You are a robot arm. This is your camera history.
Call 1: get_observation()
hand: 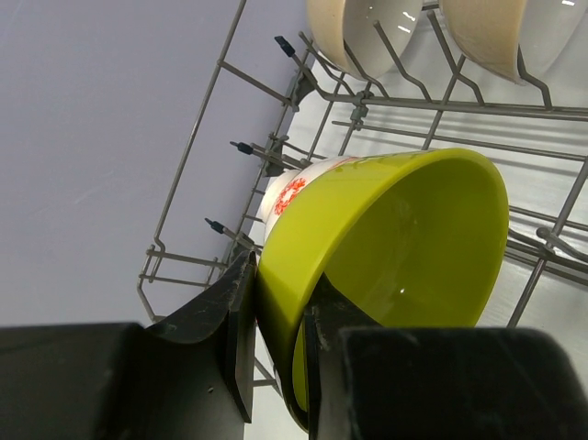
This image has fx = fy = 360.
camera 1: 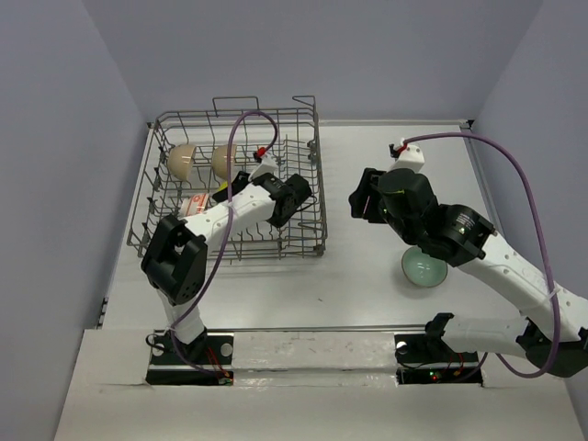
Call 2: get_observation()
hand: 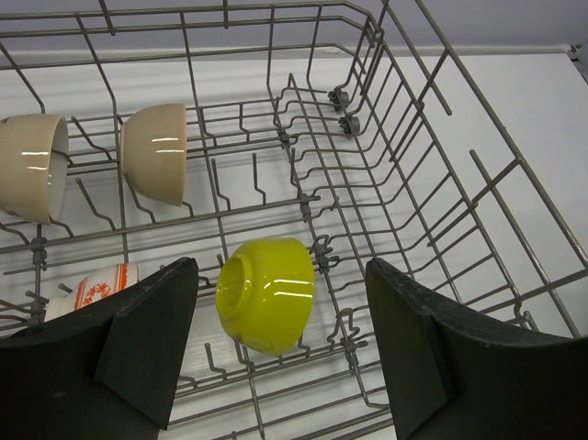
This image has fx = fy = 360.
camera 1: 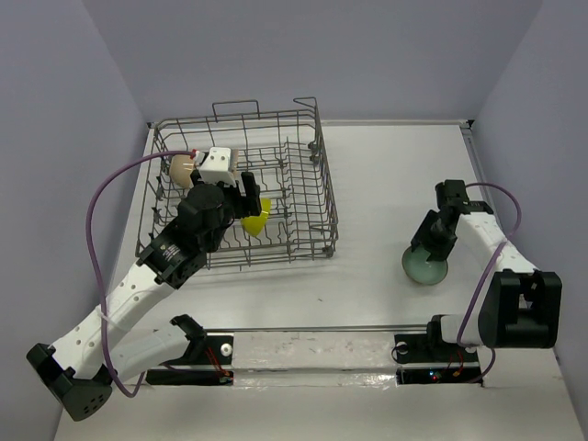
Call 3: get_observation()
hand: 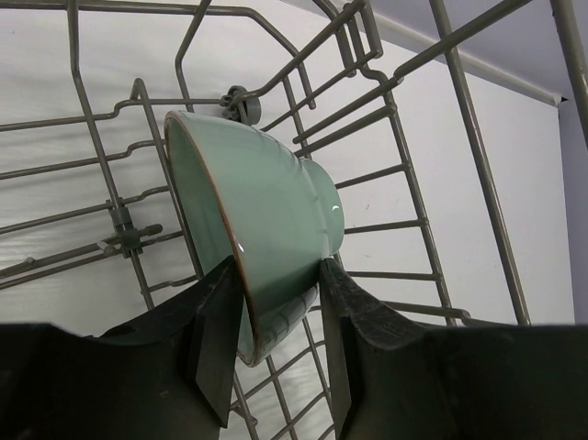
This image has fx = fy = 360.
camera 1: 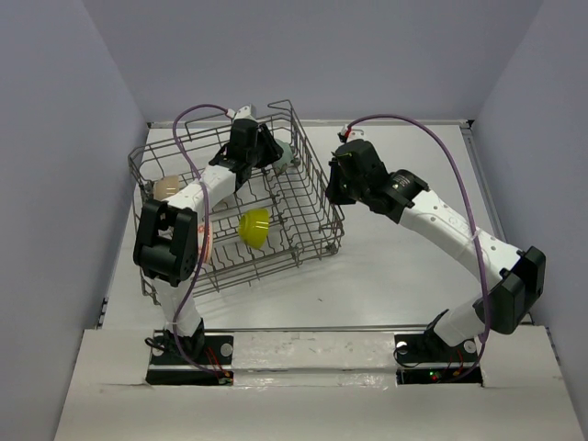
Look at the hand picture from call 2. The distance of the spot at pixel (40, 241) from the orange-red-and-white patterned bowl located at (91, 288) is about seventeen centimetres.
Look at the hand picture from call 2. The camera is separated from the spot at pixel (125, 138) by thirty-six centimetres.
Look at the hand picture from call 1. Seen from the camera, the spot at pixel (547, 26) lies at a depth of twenty-three centimetres.
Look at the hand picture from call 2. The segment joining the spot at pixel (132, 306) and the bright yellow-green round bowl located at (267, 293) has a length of twenty centimetres.
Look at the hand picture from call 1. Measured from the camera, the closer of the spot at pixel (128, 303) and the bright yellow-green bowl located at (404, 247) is the bright yellow-green bowl located at (404, 247).
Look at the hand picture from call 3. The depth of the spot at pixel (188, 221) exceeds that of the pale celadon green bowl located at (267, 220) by eight centimetres.
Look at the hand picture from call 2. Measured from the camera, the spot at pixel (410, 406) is ten centimetres away.
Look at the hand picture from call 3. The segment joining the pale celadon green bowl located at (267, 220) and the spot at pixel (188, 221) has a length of nine centimetres.
